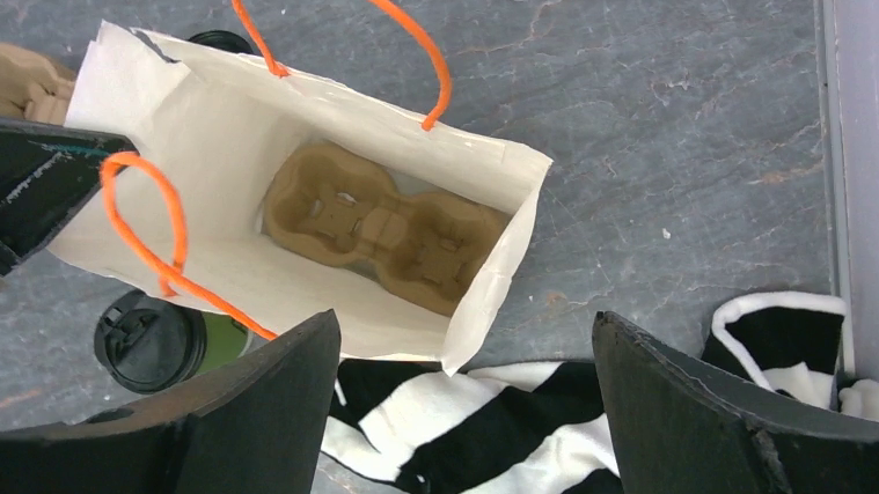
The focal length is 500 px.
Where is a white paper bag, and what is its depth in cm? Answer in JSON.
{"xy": [214, 118], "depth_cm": 31.1}
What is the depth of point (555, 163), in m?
0.50
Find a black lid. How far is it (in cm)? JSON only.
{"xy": [149, 332], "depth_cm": 39.9}
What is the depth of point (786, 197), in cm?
47.3
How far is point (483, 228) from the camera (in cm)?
44.5
